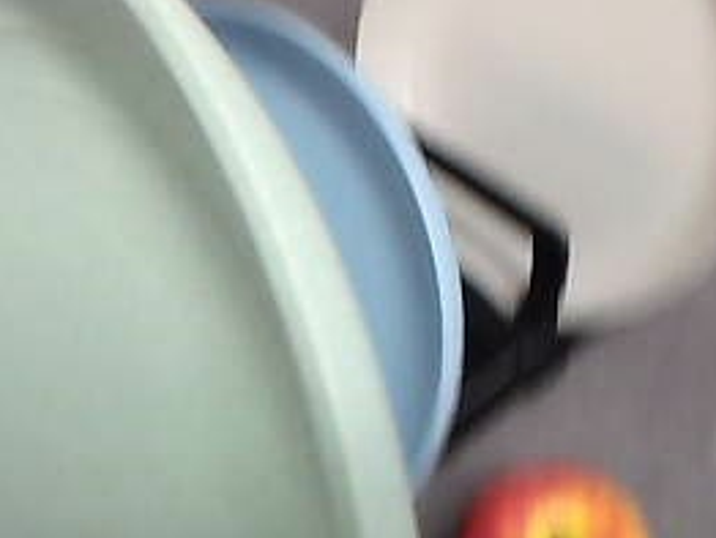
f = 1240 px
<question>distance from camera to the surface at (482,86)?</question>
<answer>54.2 centimetres</answer>
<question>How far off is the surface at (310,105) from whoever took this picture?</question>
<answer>41.4 centimetres</answer>
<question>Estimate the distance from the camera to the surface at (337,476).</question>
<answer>10.6 centimetres</answer>
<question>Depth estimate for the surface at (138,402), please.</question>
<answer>15.7 centimetres</answer>
